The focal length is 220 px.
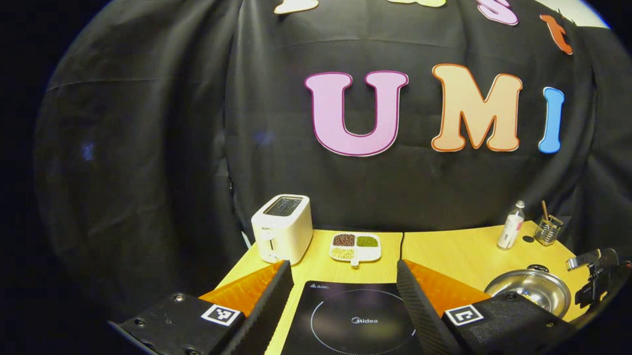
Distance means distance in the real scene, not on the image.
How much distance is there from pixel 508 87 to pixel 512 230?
54.0cm

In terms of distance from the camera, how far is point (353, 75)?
580 millimetres

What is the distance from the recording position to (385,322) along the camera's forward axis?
30.5cm

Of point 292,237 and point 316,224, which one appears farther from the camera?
point 316,224

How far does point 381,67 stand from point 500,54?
0.454 m

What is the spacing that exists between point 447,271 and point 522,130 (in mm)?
605

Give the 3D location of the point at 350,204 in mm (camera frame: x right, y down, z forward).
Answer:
(116, 104, 712)

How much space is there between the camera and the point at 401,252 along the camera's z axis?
0.582m

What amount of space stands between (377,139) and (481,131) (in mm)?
351

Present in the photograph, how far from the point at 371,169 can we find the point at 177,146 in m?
0.672

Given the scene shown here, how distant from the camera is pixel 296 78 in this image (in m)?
0.637

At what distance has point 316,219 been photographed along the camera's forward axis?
2.510 ft

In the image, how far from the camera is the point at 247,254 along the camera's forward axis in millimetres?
597

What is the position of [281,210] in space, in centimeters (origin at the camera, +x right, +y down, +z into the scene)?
(-10.0, 10.5, 59.4)

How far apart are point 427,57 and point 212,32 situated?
802 mm

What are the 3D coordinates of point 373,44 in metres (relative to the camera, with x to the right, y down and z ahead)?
(0.165, -0.478, 0.531)

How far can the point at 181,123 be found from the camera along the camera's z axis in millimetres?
616

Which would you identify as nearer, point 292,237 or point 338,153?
point 292,237

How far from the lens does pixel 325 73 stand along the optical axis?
0.600 metres

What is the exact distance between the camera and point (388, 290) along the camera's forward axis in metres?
0.396
